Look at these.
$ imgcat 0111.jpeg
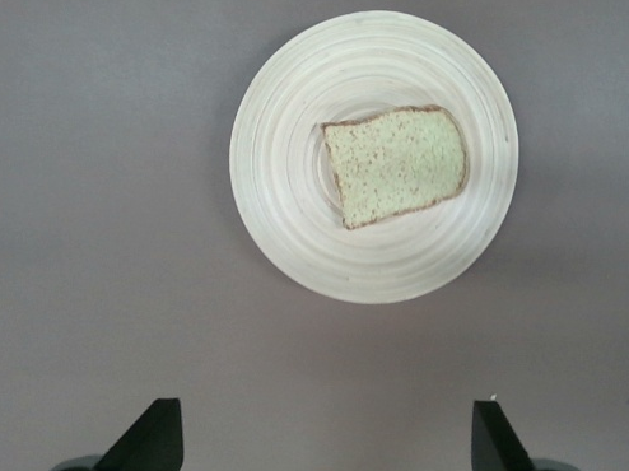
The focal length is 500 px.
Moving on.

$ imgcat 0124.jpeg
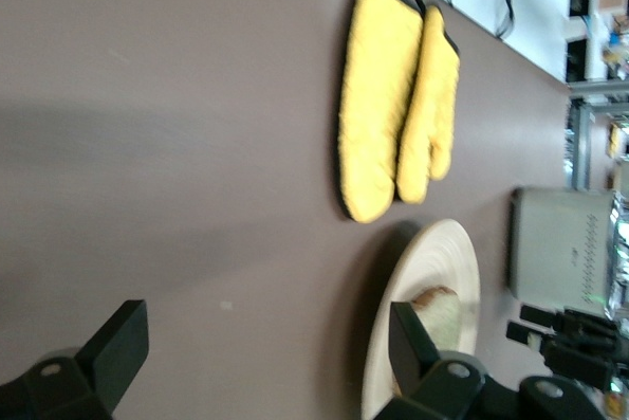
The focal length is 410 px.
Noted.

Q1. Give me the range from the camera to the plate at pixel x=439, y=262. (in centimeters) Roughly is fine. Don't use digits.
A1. Fifty-two centimetres.

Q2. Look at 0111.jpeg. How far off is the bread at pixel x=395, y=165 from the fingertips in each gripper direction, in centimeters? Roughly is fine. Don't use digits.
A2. Five centimetres to the right, eleven centimetres up, thirty-seven centimetres forward.

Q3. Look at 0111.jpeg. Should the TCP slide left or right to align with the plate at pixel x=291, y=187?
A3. Left.

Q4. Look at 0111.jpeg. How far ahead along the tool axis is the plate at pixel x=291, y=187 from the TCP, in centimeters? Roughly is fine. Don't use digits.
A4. Thirty-eight centimetres.

